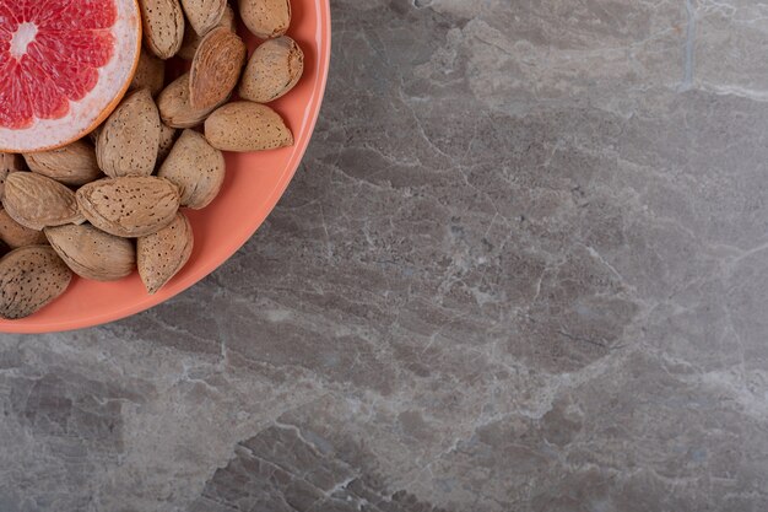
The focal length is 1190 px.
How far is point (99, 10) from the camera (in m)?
0.419
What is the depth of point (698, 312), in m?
0.498
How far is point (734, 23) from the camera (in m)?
0.491
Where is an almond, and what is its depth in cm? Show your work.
Pixel: (129, 204)
Edge pixels: (79, 204), (178, 204)
Size in the image = 178 - 79 = 99 px
True size ≈ 3.5 cm
Depth = focal length × true size / size in the image = 1190 × 3.5 / 99 = 42.1 cm
